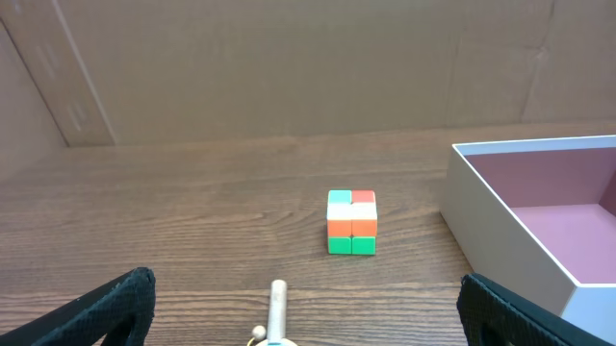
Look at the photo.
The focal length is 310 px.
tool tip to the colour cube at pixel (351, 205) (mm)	230
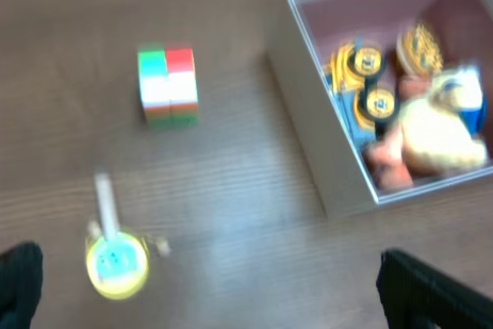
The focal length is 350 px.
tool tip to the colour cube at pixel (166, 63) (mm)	245
